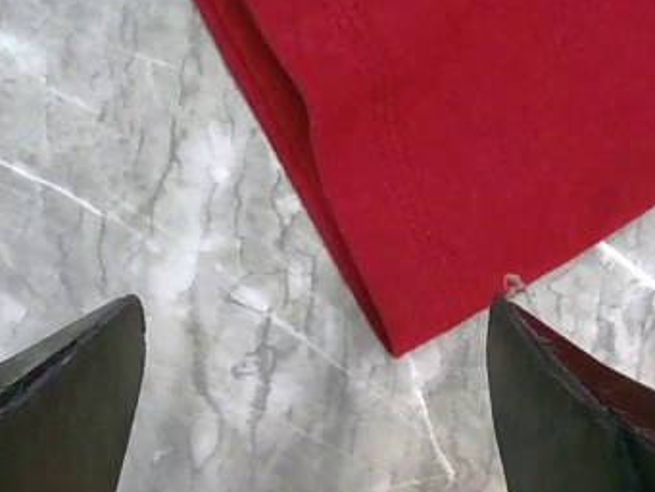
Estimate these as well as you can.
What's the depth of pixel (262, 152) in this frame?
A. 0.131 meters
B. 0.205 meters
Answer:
B.
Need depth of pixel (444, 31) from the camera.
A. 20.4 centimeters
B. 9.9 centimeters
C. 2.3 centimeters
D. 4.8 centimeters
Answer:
A.
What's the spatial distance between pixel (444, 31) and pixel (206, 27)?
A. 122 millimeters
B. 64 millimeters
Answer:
B.
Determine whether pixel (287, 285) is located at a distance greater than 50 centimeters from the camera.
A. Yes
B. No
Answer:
B.
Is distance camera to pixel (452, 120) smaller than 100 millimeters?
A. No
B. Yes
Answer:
A.
